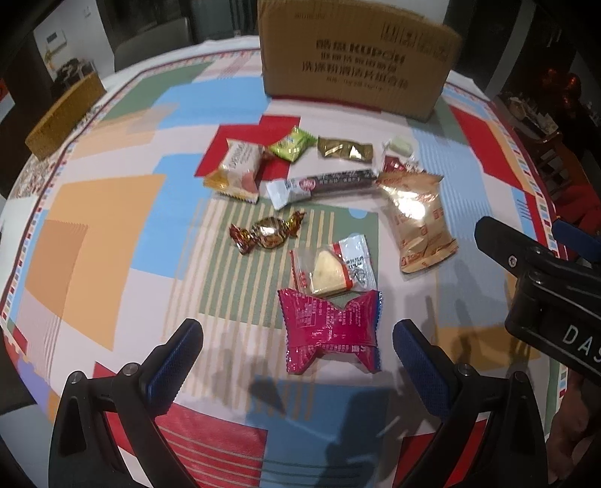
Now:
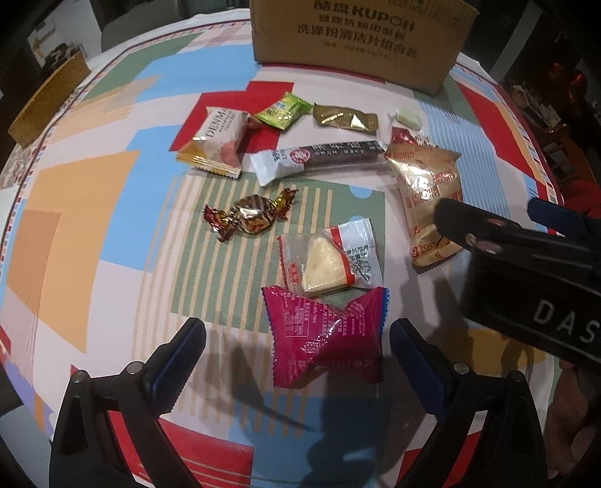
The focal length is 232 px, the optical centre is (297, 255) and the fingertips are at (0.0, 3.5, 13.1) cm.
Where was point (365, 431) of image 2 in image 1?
[366, 417]
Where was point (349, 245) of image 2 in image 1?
[348, 257]
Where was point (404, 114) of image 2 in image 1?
[396, 143]
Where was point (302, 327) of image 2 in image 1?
[311, 318]
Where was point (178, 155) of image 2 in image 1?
[205, 182]
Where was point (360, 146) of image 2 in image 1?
[356, 175]
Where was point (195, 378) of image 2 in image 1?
[218, 369]
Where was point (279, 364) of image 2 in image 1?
[291, 352]
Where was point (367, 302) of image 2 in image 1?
[363, 301]
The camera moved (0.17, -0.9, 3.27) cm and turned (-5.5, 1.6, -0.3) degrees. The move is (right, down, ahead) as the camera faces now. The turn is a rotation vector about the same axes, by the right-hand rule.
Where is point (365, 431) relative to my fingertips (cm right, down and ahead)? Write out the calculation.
In image 1: (366, 417)
Lens distortion: too large to triangulate
Depth ≈ 11.2 cm
Right of the camera ≈ 4.4 cm
Down from the camera ≈ 11.4 cm
Offset = (right, down, depth) - fingertips = (4.4, 11.4, 11.2) - (0.0, 3.5, 13.1) = (4.4, 7.9, -1.9) cm
If I closed now, would that point be between the fingertips? no
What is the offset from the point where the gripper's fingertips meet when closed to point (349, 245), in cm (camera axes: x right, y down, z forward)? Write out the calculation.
In image 1: (348, 257)
Lens distortion: small
Corrected for the turn = (348, 257) rotated by (5.5, -1.6, 0.3) degrees = (341, 235)
Parallax in y = 235 - 245 = -10 px
Pixels from centre = 235 - 255 = -20 px
Depth = (focal length · move down - pixels from centre · move ahead) / parallax = (232 · (-0.9) - (-20) · 3.27) / (-10) = (-208.8 - (-65.4)) / (-10) = -143.4 / (-10) = 14.3 cm
Right of the camera = (x - centre x) · depth / focal length = (349 - 297) · 14.3 / 232 = 3.2 cm
Down from the camera = (y - centre y) · depth / focal length = (245 - 255) · 14.3 / 232 = -0.6 cm
Offset = (right, down, depth) - fingertips = (3.2, -0.6, 14.3) - (0.0, 3.5, 13.1) = (3.2, -4.1, 1.2) cm
If I closed now, would that point be between the fingertips? no
